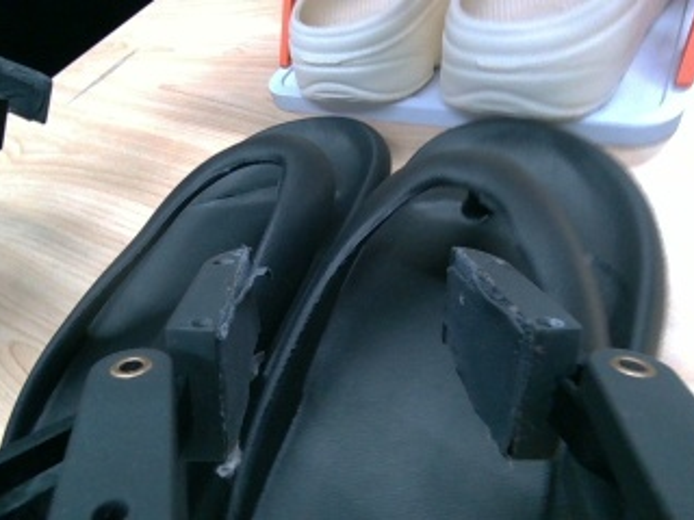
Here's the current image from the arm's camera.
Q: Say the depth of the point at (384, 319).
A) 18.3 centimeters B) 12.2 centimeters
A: A
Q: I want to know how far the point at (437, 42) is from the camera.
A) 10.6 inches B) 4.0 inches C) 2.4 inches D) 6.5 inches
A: A
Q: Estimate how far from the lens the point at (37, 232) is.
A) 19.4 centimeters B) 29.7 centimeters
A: B
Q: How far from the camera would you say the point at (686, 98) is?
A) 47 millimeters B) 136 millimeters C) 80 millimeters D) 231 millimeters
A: D
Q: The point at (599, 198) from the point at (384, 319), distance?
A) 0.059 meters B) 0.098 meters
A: B
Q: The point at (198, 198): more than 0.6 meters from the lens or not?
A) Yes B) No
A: B
